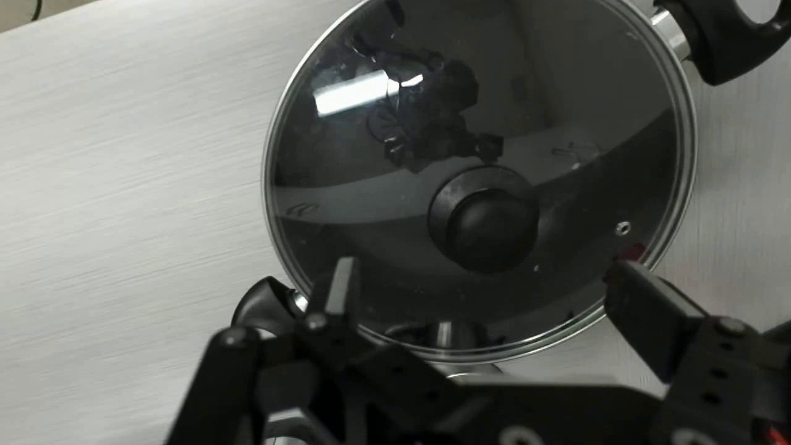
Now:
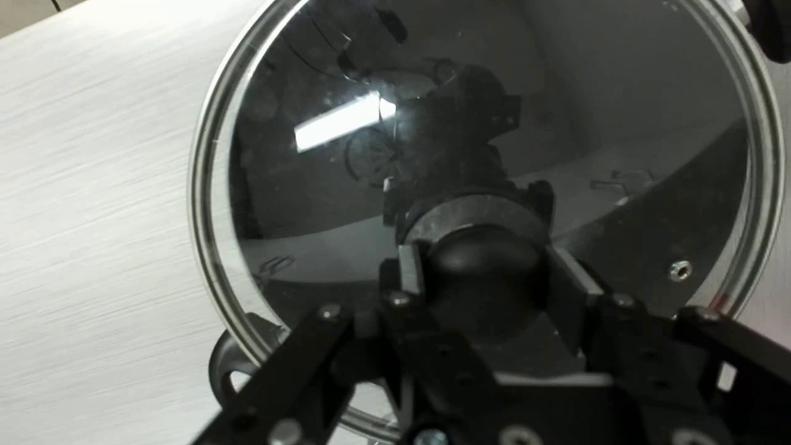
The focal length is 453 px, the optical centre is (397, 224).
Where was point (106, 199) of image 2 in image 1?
[127, 174]
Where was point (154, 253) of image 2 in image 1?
[169, 226]
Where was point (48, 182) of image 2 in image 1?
[72, 154]
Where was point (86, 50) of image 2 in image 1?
[121, 35]
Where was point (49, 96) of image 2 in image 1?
[82, 75]
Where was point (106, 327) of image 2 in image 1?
[115, 294]
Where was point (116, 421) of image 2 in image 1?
[115, 385]
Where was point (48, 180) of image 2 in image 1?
[72, 153]
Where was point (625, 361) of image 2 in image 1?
on the gripper
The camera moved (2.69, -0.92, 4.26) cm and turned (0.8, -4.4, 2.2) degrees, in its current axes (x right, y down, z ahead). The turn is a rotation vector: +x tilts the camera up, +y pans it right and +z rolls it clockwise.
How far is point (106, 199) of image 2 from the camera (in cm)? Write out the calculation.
Same point in image 1: (127, 174)
Lens distortion: small
With the camera's turn undone = (127, 174) rotated by (-0.8, 4.4, -2.2) degrees = (171, 192)
Parallax in x = 171 − 106 = 65 px
Pixels from centre = 171 − 397 = -226 px
Depth = (focal length × move right − pixels from centre × move ahead) / parallax = (453 × 2.69 − (-226) × 4.26) / 65 = (1218.57 − (-962.76)) / 65 = 2181.33 / 65 = 33.6 cm
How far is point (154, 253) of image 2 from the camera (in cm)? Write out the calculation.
Same point in image 1: (169, 226)
Lens distortion: small
With the camera's turn undone = (169, 226) rotated by (-0.8, 4.4, -2.2) degrees = (211, 240)
Parallax in x = 211 − 154 = 57 px
Pixels from centre = 211 − 397 = -186 px
Depth = (focal length × move right − pixels from centre × move ahead) / parallax = (453 × 2.69 − (-186) × 4.26) / 57 = (1218.57 − (-792.36)) / 57 = 2010.93 / 57 = 35.3 cm
